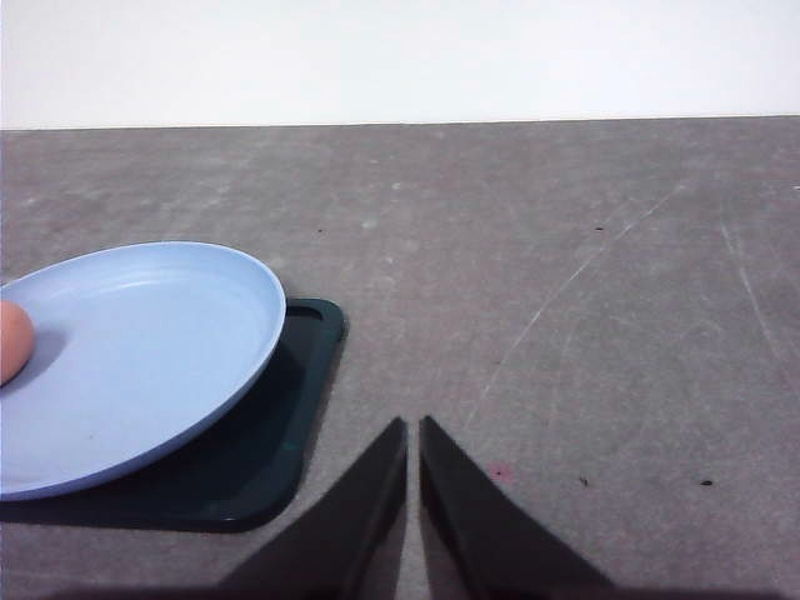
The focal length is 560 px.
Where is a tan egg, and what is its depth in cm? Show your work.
Location: (15, 321)
Edge pixels: (17, 305), (17, 373)
Apparent span = 373 - 305 = 68 px
Physical span ≈ 3.7 cm
Depth = focal length · physical span / apparent span = 560 · 3.7 / 68 = 30.5 cm
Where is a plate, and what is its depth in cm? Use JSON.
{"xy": [156, 334], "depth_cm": 33.5}
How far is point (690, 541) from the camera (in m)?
0.225
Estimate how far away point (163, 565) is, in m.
0.225
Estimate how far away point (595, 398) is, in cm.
29.4
